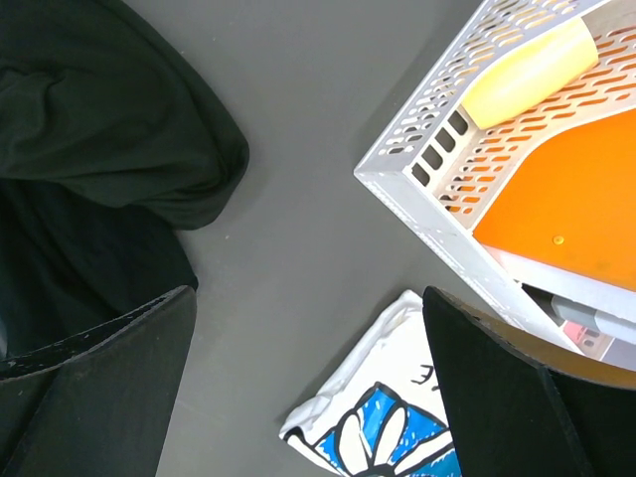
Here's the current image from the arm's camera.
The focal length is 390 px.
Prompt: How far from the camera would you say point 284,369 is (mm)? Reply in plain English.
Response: The camera sees point 284,369 at a depth of 382 mm.

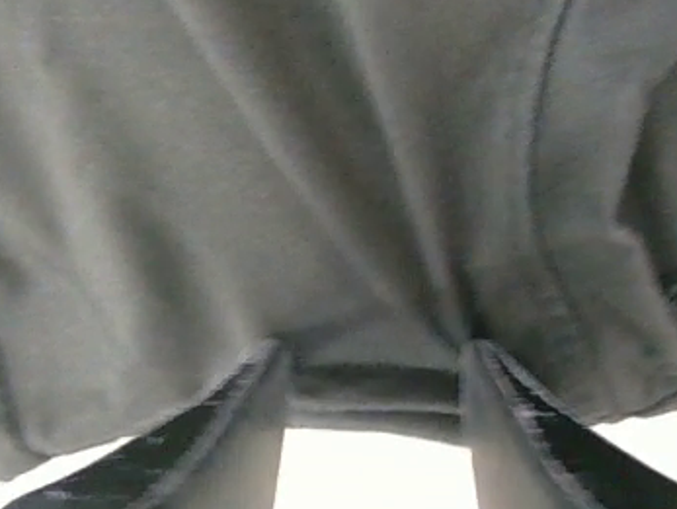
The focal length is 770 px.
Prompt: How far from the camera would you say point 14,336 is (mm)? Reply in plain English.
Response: The camera sees point 14,336 at a depth of 163 mm.

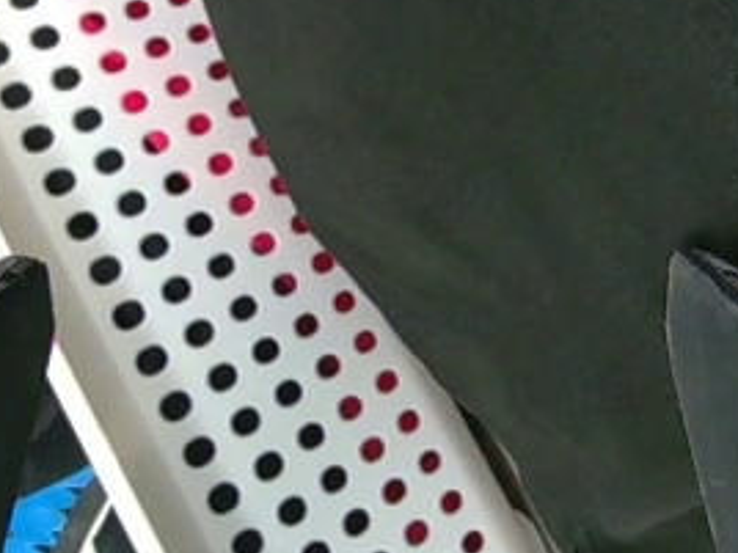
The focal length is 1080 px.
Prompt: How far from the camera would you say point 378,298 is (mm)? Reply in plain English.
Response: The camera sees point 378,298 at a depth of 235 mm.

